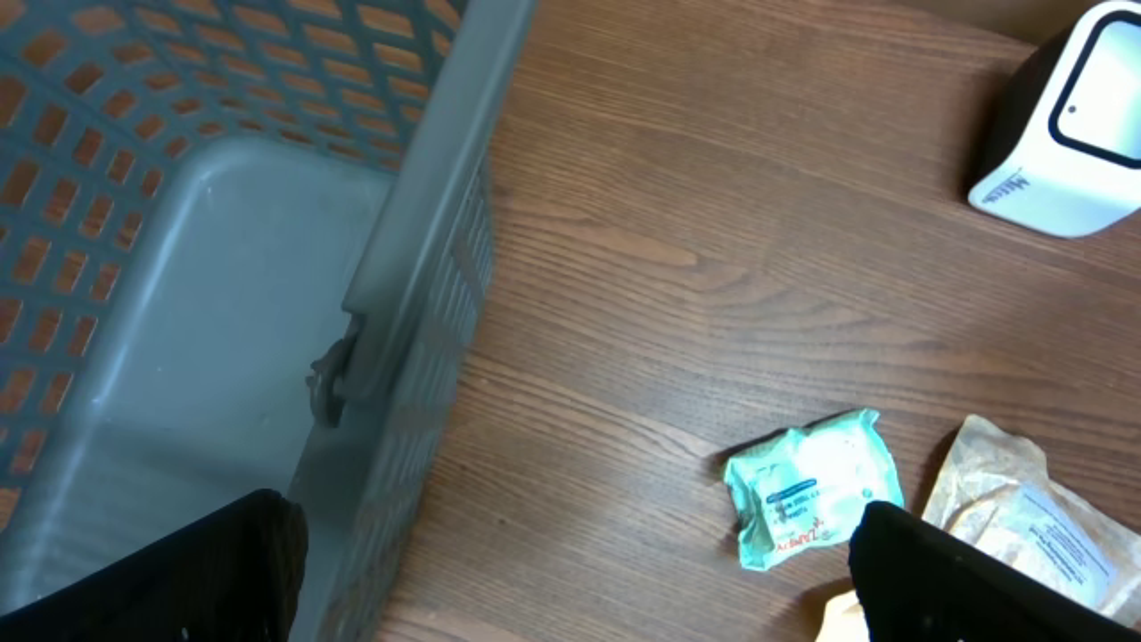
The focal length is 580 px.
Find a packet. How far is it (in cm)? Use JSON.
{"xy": [806, 480], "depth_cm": 36.6}
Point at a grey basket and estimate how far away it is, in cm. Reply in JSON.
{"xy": [246, 216], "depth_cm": 39.8}
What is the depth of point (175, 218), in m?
0.392
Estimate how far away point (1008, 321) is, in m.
0.408
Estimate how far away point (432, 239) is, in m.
0.162
